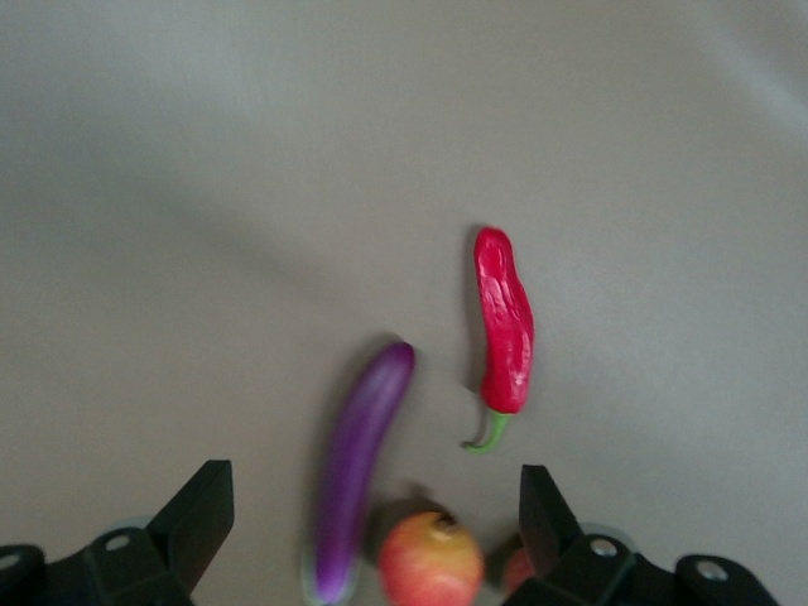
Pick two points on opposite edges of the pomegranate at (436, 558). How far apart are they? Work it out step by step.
Physical size ≈ 7.9 cm
Endpoints: (379, 558), (482, 558)
Size in the image = 482 - 379 = 103 px
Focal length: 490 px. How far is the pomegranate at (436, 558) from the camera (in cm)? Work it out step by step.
Depth = focal length × physical size / size in the image = 490 × 7.9 / 103 = 37.6 cm
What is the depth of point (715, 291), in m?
0.38
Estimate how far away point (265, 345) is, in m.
0.38
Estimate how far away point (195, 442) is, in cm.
38.6
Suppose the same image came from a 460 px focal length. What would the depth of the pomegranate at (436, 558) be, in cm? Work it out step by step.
Depth = focal length × physical size / size in the image = 460 × 7.9 / 103 = 35.3 cm
